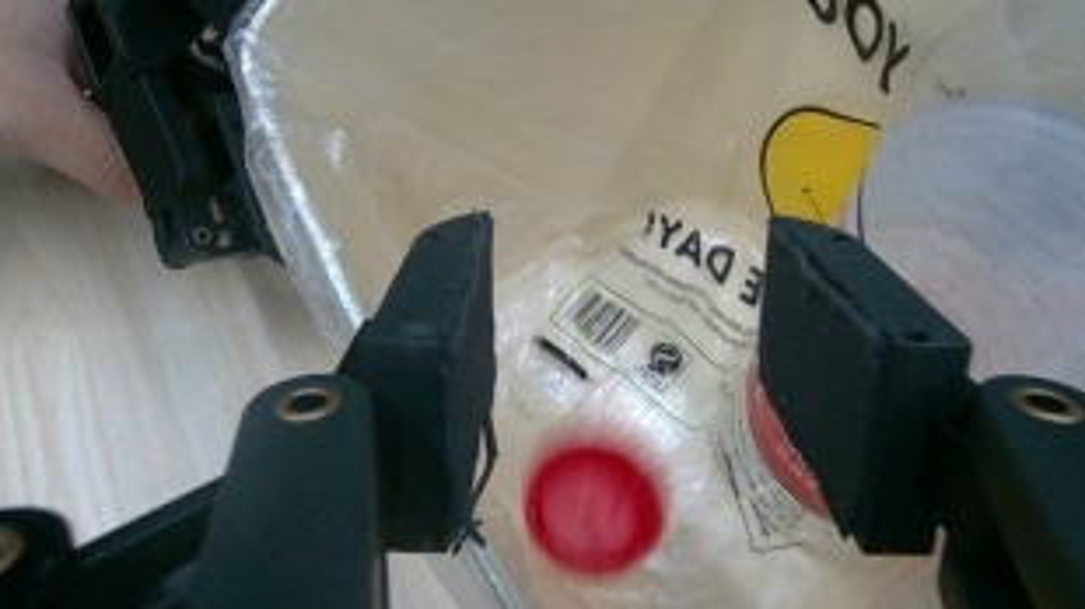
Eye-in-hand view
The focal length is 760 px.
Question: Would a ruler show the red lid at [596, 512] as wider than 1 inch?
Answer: yes

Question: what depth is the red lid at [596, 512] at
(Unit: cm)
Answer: approximately 22.1 centimetres

